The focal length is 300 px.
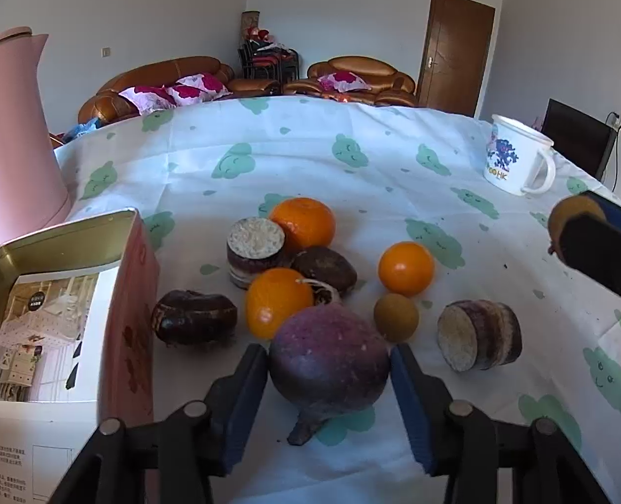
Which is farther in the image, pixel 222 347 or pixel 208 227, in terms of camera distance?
pixel 208 227

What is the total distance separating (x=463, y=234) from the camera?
0.250 m

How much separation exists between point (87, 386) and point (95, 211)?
20.5 centimetres

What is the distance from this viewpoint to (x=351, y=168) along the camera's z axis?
13.41 inches

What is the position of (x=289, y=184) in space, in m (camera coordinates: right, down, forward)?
(-0.022, -0.068, 0.301)

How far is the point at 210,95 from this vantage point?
95.60 inches

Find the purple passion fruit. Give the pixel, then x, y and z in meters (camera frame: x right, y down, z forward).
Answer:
(327, 355), at (0.006, 0.037, 0.102)

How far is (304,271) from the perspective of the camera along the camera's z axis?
0.167 m

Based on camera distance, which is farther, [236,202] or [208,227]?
[236,202]

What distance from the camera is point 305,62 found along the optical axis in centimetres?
367.7

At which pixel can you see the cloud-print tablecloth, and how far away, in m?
(510, 257), 0.229 m

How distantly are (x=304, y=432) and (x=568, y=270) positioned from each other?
0.970ft

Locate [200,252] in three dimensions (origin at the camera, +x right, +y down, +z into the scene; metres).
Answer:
(-0.082, 0.000, 0.212)

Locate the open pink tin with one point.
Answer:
(40, 332)

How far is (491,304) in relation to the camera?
0.138 meters

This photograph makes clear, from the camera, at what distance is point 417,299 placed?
0.609 ft

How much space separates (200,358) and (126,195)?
0.728ft

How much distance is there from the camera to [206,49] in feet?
9.613

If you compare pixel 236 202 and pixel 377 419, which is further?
pixel 236 202

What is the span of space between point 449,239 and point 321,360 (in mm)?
188
